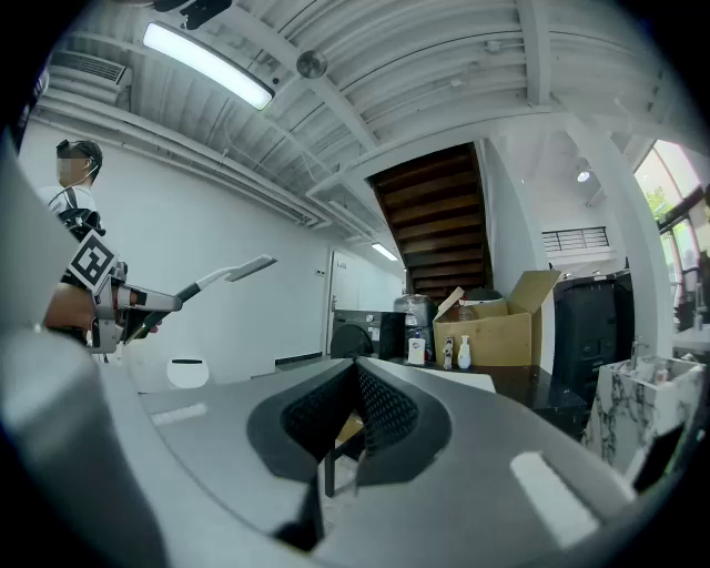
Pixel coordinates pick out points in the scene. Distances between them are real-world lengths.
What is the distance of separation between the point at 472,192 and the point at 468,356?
1870 millimetres

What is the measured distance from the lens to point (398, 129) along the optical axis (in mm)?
1283

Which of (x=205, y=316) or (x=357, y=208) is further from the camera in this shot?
(x=357, y=208)

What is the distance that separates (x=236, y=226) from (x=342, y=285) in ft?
6.994

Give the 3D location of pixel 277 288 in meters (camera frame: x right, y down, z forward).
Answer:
(-1.094, 0.133, 2.256)

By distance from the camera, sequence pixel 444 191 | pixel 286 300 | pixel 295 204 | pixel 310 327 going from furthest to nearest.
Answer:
pixel 310 327, pixel 286 300, pixel 295 204, pixel 444 191

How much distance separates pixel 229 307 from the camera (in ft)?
5.552

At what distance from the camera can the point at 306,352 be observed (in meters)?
2.513

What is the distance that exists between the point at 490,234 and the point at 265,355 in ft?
11.709

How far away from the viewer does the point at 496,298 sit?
136.5cm

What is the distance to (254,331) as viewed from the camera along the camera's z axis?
1.909 m

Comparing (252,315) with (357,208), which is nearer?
(252,315)

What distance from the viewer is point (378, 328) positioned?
1.352 metres

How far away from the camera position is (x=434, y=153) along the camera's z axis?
1.489m

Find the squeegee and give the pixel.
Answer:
[227,273]

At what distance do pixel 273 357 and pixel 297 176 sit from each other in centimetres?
250.0

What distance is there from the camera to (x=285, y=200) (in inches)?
80.12

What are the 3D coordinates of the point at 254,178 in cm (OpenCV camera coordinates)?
(-112.5, -114.2, 154.8)
